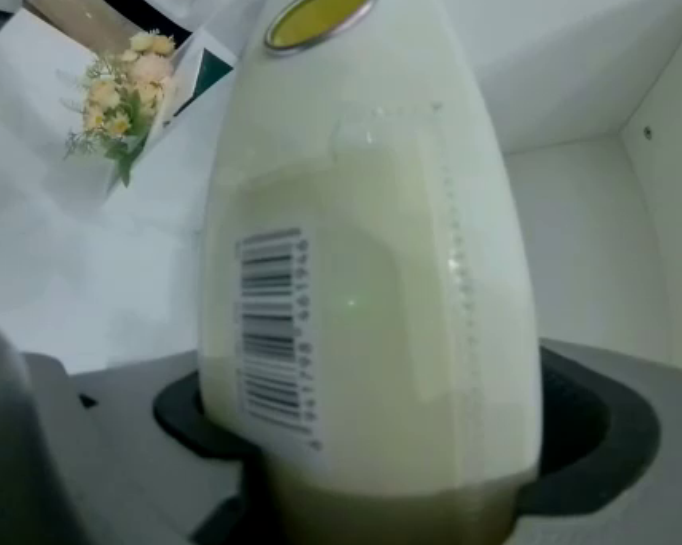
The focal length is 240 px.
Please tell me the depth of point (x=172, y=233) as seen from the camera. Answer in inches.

Around 19.7 in.

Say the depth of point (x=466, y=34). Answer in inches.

The depth is 3.7 in.

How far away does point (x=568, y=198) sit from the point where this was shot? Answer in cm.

I'd say 20.5 cm.

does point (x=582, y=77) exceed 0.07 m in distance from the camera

Yep

